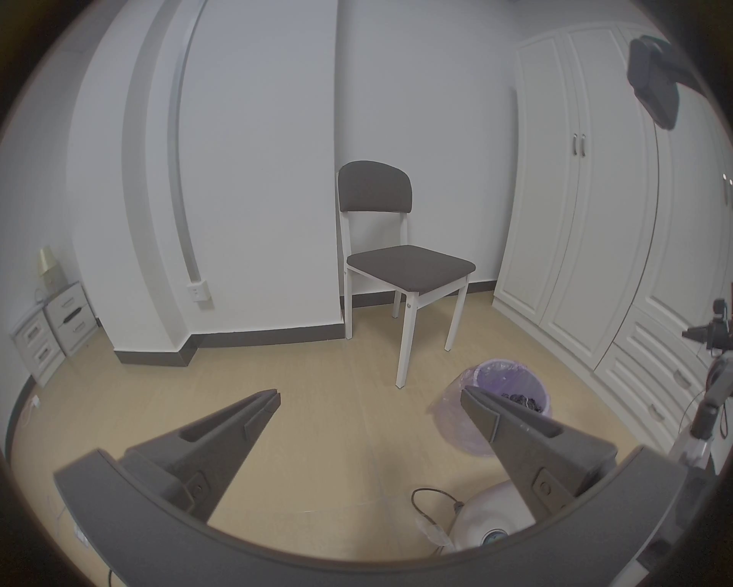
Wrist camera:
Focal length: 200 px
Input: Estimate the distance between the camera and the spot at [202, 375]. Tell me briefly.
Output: About 69.2 cm.
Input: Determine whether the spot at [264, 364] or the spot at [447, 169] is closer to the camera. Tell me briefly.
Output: The spot at [264, 364], it seems.
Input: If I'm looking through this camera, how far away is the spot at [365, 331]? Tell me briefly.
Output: Approximately 103.9 cm.
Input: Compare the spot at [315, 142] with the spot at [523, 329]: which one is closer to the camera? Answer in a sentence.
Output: It's the spot at [315, 142].
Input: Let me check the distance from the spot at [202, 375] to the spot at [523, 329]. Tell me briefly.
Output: Close to 173.8 cm.
